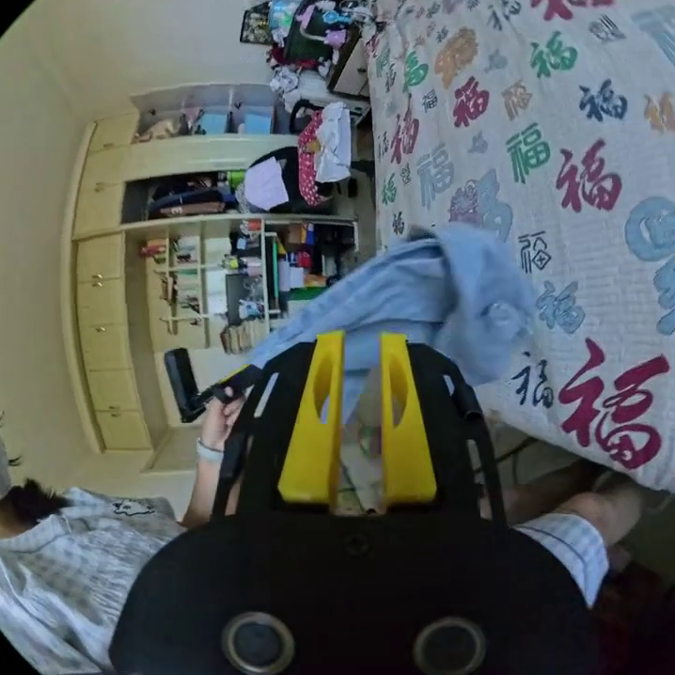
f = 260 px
**what depth is the surface at (x=192, y=178) at
Use m. Tell me briefly.**
It's roughly 2.19 m from the lens.

**Give me the depth of the surface at (x=208, y=162). Use m. Tell me briefly.**
Roughly 2.00 m from the viewpoint.

**Does the surface at (x=559, y=419) or the surface at (x=407, y=119) sit farther from the camera? Tell me briefly.**
The surface at (x=407, y=119), it's more distant.

**how far away is the surface at (x=161, y=161) from the camera in this shot
Use m. Tell me briefly.**
About 1.86 m.

**For this image, determine the depth of the surface at (x=214, y=209). Use m. Tell me briefly.**
Around 2.14 m.

**depth of the surface at (x=233, y=146)
Use m. Tell me briefly.**
2.04 m or so.

**Estimate the distance that separates the surface at (x=214, y=209) and the surface at (x=233, y=146). Use m. Tell me briefly.**
About 0.66 m, straight-line.

